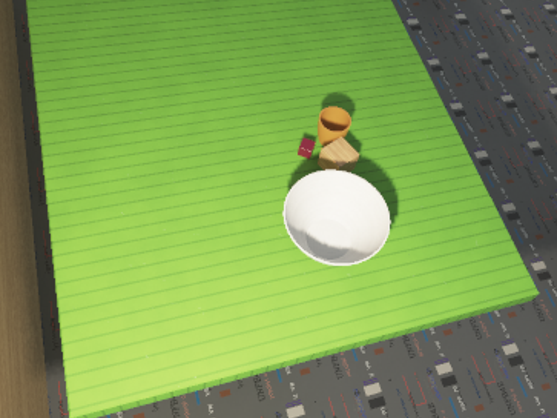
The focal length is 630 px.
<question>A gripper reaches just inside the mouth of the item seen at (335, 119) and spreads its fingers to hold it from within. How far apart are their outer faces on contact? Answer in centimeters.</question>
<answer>4 centimeters.</answer>
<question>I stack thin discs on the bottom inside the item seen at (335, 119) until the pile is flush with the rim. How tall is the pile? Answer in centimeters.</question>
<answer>4 centimeters.</answer>
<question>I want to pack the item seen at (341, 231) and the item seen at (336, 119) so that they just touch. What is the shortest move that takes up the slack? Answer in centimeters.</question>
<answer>8 centimeters.</answer>
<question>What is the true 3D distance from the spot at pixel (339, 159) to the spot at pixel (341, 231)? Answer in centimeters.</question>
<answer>10 centimeters.</answer>
